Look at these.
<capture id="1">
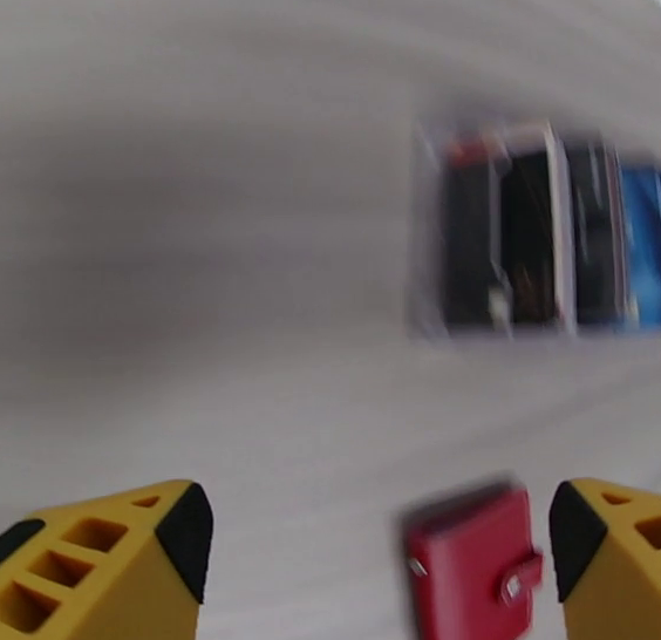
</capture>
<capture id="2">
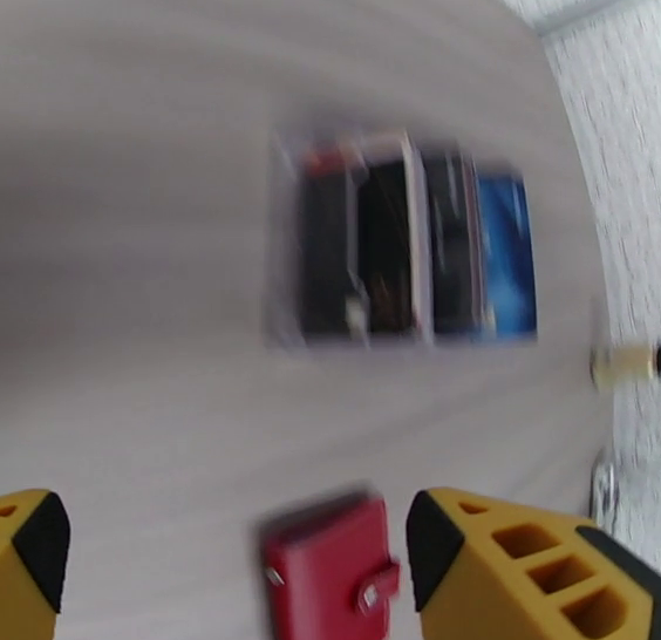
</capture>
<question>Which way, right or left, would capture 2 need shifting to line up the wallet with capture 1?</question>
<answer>Right</answer>
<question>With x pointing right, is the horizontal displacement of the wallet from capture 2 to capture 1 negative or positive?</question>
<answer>Positive</answer>
